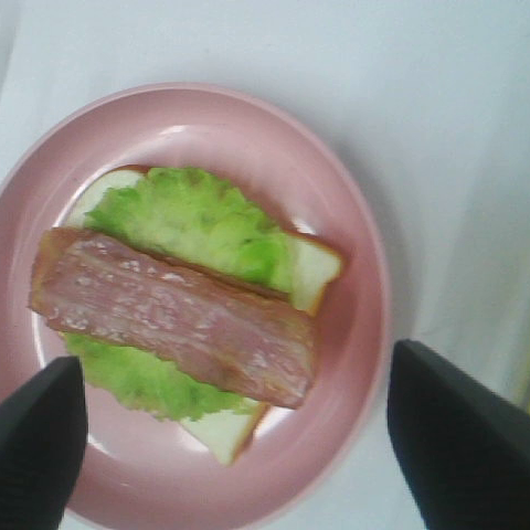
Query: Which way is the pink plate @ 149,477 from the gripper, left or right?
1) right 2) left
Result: 2) left
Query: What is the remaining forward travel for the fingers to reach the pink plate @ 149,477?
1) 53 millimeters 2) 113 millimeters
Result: 2) 113 millimeters
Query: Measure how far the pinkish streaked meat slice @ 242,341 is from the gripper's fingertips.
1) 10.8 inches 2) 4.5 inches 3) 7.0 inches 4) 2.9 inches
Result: 2) 4.5 inches
